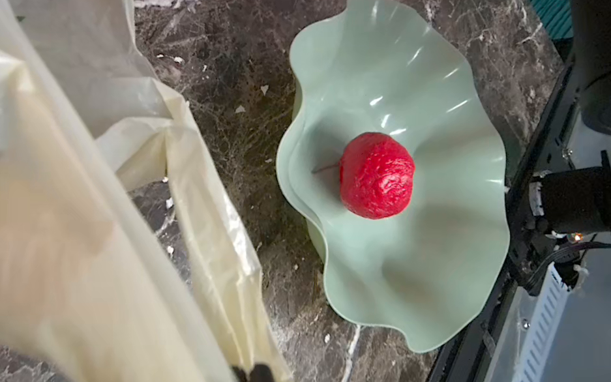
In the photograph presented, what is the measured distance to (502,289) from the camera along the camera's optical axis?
1.561 ft

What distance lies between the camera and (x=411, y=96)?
0.38 metres

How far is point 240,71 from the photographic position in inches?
12.04

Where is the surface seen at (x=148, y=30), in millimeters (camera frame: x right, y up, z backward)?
(-102, 97, -263)

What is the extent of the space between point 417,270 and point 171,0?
25.9 cm

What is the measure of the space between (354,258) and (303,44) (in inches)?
5.94

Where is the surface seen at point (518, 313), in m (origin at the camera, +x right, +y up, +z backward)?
(0.204, -0.109, -0.479)

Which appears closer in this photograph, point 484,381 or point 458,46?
point 484,381

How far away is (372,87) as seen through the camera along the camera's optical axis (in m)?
0.36

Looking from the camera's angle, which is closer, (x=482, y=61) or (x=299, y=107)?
(x=299, y=107)

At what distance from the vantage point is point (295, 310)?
312 millimetres

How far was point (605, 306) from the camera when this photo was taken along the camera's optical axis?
60.5cm

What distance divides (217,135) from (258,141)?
0.108 feet

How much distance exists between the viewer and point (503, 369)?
0.45 meters

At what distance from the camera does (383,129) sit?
0.38m

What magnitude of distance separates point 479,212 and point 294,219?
0.16 m

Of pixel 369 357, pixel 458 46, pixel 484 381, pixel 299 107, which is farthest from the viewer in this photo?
pixel 458 46

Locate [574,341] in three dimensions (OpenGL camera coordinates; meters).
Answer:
(0.288, -0.150, -0.544)

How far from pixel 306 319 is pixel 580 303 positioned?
40.0cm

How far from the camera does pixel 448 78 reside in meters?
0.37

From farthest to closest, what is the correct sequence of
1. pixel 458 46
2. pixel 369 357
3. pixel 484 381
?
1. pixel 458 46
2. pixel 484 381
3. pixel 369 357

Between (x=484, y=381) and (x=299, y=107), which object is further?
(x=484, y=381)

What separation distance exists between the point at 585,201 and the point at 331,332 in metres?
0.31
